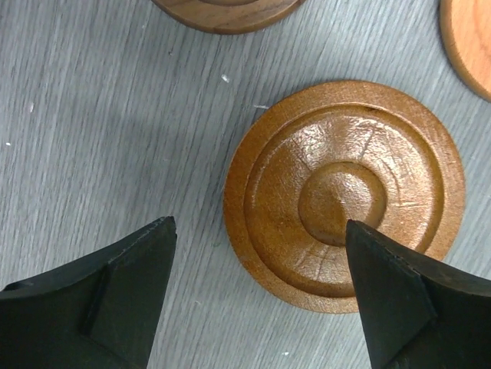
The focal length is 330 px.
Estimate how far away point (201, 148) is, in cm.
15.5
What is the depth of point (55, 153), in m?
0.156
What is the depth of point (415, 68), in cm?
14.7
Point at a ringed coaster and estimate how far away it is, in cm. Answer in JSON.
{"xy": [345, 157], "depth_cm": 14.8}
